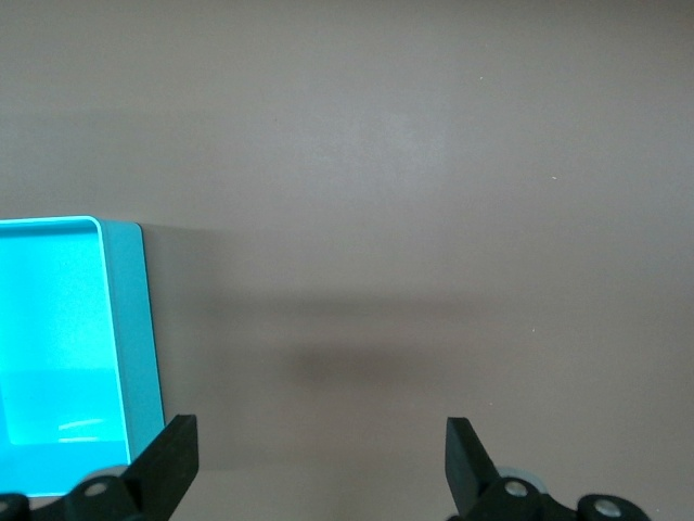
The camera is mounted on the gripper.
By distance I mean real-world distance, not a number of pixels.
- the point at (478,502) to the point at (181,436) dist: 9.3 centimetres
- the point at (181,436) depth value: 13.6 centimetres
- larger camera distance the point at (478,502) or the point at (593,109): The point at (593,109)
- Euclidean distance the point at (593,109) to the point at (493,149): 12.9 centimetres
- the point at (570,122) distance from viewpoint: 51.1 centimetres
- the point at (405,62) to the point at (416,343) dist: 35.2 centimetres
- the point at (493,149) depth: 51.8 centimetres
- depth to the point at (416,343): 55.3 centimetres
